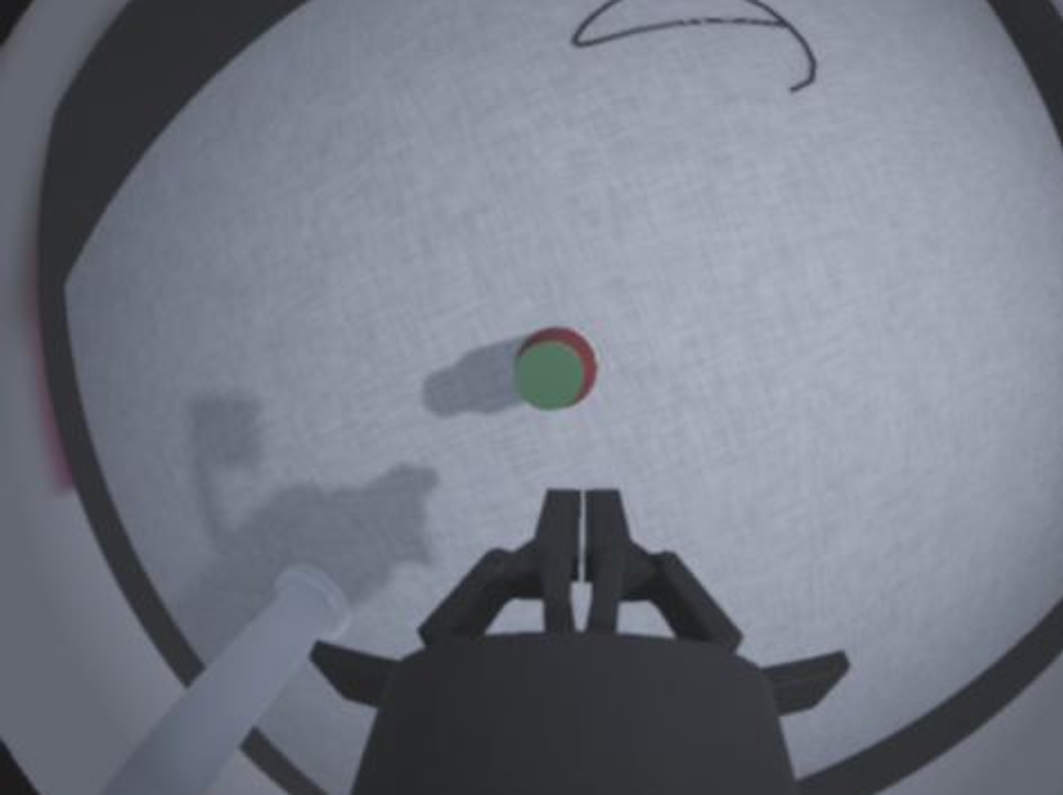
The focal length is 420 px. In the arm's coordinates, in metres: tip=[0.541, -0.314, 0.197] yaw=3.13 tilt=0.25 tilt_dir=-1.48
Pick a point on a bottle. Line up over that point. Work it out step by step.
Bottle: at (556, 367)
Spot straight below the gripper: (590, 410)
Gap right in the picture ≈ -0.014 m
Gap up in the picture ≈ 0.043 m
Picture right, in the arm's axes = (cos(yaw), sin(yaw)) = (cos(3.13), sin(3.13)) = (-1.000, 0.012)
Picture up, in the arm's axes = (-sin(yaw), cos(yaw)) = (-0.012, -1.000)
Move = gap right × picture right + gap up × picture up = -0.014 × (-1.000, 0.012) + 0.043 × (-0.012, -1.000) = (0.013, -0.043) m
Target = tip + move = (0.541, -0.314) + (0.013, -0.043) = (0.554, -0.357) m
Distance to move = √(0.013² + (-0.043)²) = 0.045 m
Lined up before moving (within 0.02 m)? 0.045 ≥ 0.02, so no
